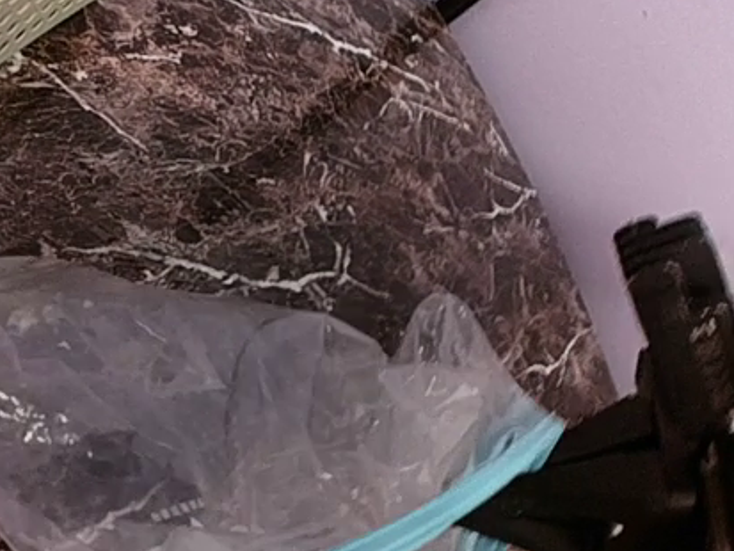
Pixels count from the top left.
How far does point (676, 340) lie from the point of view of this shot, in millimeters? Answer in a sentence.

In this image, the depth of point (676, 340) is roughly 130 mm.

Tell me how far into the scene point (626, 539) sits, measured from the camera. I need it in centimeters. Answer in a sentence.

The z-distance from the camera to point (626, 539) is 17.6 cm.

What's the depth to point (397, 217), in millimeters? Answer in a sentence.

Point (397, 217) lies at roughly 481 mm from the camera.

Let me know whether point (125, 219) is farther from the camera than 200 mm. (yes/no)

Yes.

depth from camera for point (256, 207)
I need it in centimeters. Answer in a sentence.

Point (256, 207) sits 37.5 cm from the camera.

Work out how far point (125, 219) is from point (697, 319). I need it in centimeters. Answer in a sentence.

A straight line from point (125, 219) to point (697, 319) would be 27.1 cm long.

